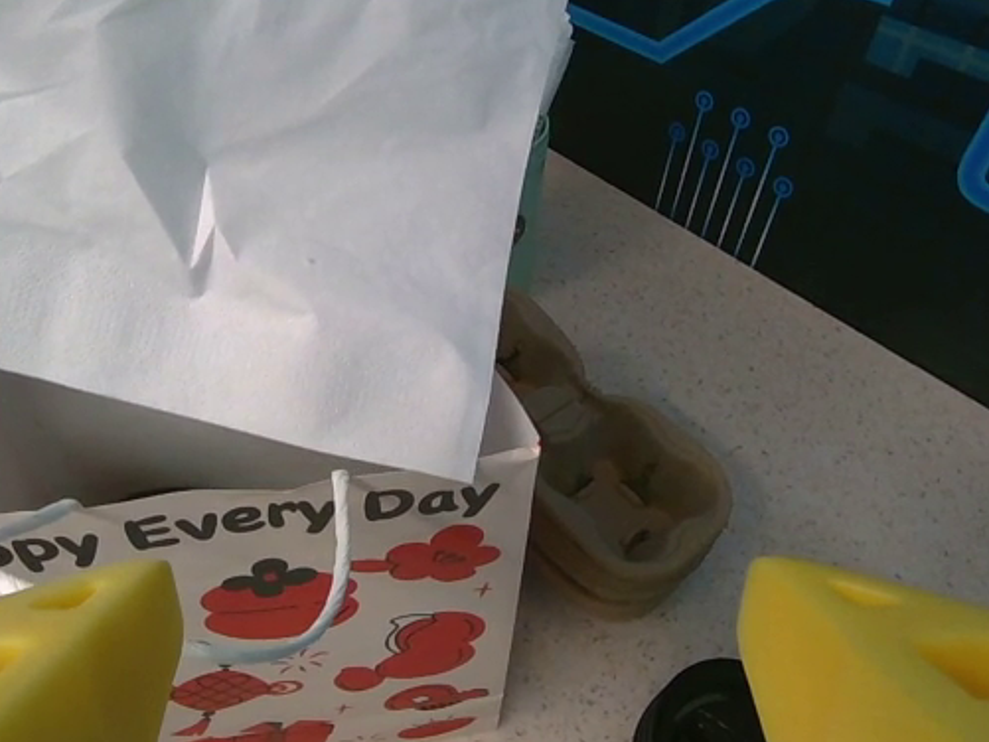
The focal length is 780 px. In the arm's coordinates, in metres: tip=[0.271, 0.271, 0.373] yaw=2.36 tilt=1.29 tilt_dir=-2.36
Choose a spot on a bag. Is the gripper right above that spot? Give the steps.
Bag: at (407, 667)
Going straight down, the gripper lands: below the picture
Error right in the picture ≈ -0.014 m
Error up in the picture ≈ 0.096 m
Picture right, in the arm's axes = (cos(yaw), sin(yaw)) = (cos(2.36), sin(2.36)) = (-0.710, 0.704)
Picture up, in the arm's axes = (-sin(yaw), cos(yaw)) = (-0.704, -0.710)
Move = error right × picture right + error up × picture up = -0.014 × (-0.710, 0.704) + 0.096 × (-0.704, -0.710) = (-0.058, -0.078) m
Goal = tip + move = (0.271, 0.271) + (-0.058, -0.078) = (0.213, 0.193) m
Distance to move = √((-0.058)² + (-0.078)²) = 0.097 m
Lined up (within 0.02 m)? 0.097 ≥ 0.02, so no
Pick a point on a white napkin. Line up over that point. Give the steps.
White napkin: at (174, 115)
Going straight down, the gripper lands: below the picture
Error right in the picture ≈ -0.071 m
Error up in the picture ≈ 0.132 m
Picture right, in the arm's axes = (cos(yaw), sin(yaw)) = (cos(2.36), sin(2.36)) = (-0.710, 0.704)
Picture up, in the arm's axes = (-sin(yaw), cos(yaw)) = (-0.704, -0.710)
Move = error right × picture right + error up × picture up = -0.071 × (-0.710, 0.704) + 0.132 × (-0.704, -0.710) = (-0.043, -0.144) m
Goal = tip + move = (0.271, 0.271) + (-0.043, -0.144) = (0.228, 0.127) m
Distance to move = √((-0.043)² + (-0.144)²) = 0.150 m
Lined up before the move (within 0.02 m)? 0.150 ≥ 0.02, so no
